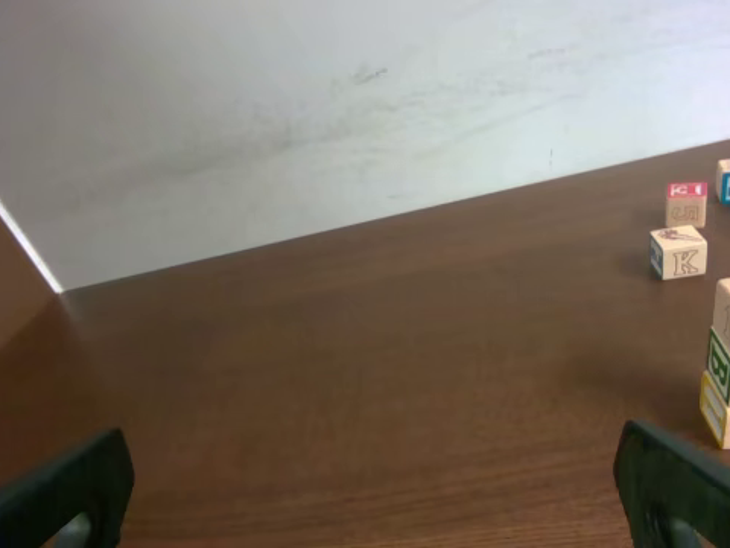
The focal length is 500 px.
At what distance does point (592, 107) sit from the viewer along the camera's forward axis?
54.9cm

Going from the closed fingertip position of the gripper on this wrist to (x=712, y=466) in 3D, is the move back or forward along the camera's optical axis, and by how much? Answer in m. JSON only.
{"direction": "back", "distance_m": 0.024}

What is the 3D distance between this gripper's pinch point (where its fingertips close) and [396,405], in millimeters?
262

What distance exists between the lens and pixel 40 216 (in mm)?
681

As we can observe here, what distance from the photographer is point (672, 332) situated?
33.2cm

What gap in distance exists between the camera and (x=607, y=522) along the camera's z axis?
0.784 feet

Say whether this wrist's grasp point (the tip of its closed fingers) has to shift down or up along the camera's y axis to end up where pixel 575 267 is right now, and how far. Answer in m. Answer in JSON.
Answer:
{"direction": "up", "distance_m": 0.040}

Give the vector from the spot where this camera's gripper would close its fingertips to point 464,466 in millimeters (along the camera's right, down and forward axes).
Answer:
(58, 80, 195)

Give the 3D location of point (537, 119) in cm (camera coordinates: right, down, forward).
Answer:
(19.8, -17.7, 56.0)

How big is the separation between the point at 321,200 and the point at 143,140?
0.752 feet

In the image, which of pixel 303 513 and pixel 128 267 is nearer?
pixel 303 513

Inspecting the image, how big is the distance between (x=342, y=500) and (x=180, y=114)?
1.594 ft

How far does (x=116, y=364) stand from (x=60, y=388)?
2.21 inches

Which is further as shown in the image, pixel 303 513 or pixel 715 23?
pixel 715 23

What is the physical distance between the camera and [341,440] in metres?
0.336

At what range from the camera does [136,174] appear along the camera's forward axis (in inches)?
25.03

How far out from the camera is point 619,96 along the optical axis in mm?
540

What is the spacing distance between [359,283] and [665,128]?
0.396 metres

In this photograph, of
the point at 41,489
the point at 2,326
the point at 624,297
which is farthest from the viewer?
the point at 2,326

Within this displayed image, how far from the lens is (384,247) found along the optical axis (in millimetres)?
565

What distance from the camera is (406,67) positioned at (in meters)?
0.543

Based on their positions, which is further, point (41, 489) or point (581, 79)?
point (581, 79)

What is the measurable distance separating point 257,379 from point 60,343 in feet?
1.050

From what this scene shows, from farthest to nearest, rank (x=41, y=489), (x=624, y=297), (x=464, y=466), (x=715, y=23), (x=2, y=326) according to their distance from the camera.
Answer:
(x=2, y=326) → (x=715, y=23) → (x=624, y=297) → (x=464, y=466) → (x=41, y=489)

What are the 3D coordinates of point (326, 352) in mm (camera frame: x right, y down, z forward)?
(-33, 67, 426)

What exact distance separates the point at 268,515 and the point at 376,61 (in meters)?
0.456

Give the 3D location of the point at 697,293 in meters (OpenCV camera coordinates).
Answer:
(0.247, 0.014, 0.357)
